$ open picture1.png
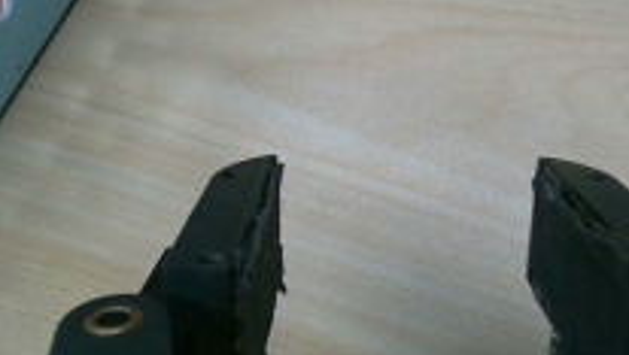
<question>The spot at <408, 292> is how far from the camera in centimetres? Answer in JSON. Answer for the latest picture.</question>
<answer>{"answer_cm": 13.2}</answer>
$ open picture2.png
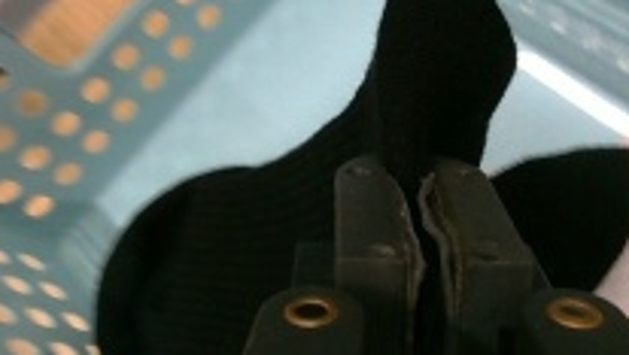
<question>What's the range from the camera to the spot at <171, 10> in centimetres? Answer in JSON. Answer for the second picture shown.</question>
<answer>{"answer_cm": 22.4}</answer>
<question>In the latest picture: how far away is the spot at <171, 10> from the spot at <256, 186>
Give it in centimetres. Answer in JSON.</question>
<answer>{"answer_cm": 6.7}</answer>
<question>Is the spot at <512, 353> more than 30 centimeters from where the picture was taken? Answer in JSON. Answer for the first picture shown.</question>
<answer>{"answer": false}</answer>
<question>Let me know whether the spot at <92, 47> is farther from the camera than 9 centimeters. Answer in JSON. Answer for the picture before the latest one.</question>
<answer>{"answer": true}</answer>
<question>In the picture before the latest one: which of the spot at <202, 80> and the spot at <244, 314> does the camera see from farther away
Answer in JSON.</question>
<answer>{"answer": "spot at <202, 80>"}</answer>
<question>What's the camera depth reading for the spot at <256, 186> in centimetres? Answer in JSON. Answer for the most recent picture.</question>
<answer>{"answer_cm": 21.2}</answer>
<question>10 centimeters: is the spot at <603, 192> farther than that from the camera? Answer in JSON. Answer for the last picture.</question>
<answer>{"answer": true}</answer>
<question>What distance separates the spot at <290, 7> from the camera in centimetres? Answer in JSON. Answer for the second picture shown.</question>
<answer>{"answer_cm": 25.0}</answer>
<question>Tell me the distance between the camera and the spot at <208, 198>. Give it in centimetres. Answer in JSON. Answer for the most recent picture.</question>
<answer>{"answer_cm": 21.6}</answer>
